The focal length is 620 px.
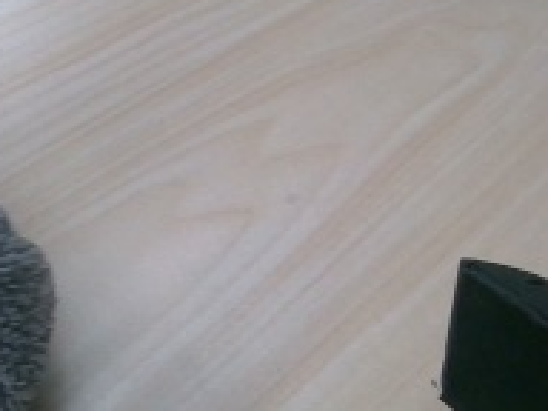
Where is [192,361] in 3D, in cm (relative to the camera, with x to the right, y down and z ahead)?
(-2.2, 4.2, 16.4)

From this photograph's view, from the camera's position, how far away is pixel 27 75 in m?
0.201

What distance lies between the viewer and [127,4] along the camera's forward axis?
0.750ft

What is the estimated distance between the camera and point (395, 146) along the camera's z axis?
0.722 ft

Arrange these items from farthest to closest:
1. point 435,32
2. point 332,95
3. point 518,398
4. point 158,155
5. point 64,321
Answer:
point 435,32, point 332,95, point 158,155, point 64,321, point 518,398

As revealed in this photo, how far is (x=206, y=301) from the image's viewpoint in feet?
0.571

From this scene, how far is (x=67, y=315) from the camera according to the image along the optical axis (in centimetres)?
16.2

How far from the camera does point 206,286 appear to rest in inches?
6.95

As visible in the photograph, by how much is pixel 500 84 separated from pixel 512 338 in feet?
0.583

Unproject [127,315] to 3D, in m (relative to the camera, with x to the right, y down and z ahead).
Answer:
(-0.040, 0.030, 0.166)

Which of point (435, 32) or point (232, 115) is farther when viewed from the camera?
point (435, 32)

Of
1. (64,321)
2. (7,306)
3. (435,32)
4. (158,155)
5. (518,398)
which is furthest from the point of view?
(435,32)

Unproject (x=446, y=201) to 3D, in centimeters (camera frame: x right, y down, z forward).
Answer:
(5.4, -0.1, 21.3)

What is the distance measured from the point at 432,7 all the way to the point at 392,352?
5.75 inches

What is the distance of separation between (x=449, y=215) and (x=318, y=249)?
46 millimetres

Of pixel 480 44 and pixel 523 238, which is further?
pixel 480 44

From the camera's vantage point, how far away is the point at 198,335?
16.8cm

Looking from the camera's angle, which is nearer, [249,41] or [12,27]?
[12,27]

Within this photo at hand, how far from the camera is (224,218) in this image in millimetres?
190

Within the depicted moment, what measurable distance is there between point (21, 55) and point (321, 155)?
4.21 inches

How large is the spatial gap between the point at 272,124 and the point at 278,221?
0.038m

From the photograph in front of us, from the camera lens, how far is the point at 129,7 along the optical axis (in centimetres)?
22.8

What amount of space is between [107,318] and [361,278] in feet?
0.248
